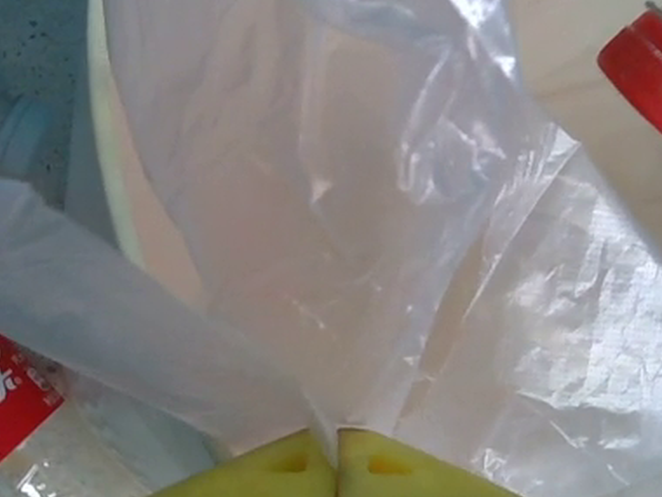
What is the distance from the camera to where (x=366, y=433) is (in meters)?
0.088

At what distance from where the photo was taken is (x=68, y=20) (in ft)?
1.356

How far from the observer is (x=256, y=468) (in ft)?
0.257

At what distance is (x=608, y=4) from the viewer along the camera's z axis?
26.3cm

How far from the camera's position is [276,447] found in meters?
0.083

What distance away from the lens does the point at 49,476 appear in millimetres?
306

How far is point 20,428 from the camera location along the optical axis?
11.74 inches

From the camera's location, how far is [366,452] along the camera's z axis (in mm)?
82

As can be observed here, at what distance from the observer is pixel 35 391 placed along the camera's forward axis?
12.24 inches
